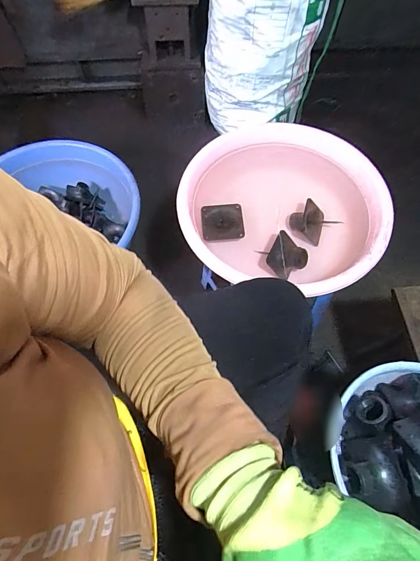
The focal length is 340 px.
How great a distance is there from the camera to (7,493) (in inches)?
5.44

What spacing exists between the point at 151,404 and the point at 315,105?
78.61 inches

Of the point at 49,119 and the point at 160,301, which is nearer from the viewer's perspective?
the point at 160,301

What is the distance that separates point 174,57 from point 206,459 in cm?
171.8

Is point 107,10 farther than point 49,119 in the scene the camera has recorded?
No

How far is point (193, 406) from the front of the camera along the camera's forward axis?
8.82 inches

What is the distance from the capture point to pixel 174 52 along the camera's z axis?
1497mm

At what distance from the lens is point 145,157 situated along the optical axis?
72.09 inches

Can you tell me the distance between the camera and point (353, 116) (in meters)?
1.756

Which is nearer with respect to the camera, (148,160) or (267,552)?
(267,552)

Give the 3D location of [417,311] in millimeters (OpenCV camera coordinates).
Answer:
(469, 70, 766)

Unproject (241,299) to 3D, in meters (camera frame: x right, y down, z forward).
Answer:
(0.049, 0.030, 0.532)

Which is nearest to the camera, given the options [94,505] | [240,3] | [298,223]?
[94,505]

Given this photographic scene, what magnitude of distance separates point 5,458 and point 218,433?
11.4cm

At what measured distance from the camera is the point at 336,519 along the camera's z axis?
0.541 feet

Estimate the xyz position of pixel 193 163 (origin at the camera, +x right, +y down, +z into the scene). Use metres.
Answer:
(-0.038, -0.262, 0.762)

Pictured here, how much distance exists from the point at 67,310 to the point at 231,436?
130 mm

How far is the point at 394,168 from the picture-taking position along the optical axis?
1656 millimetres

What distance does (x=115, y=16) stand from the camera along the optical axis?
1475 mm

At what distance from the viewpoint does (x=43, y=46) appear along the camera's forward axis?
1614 mm

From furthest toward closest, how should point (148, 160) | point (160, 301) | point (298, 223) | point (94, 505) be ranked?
1. point (148, 160)
2. point (298, 223)
3. point (160, 301)
4. point (94, 505)

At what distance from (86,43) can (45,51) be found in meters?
0.233

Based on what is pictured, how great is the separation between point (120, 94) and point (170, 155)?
0.405 meters
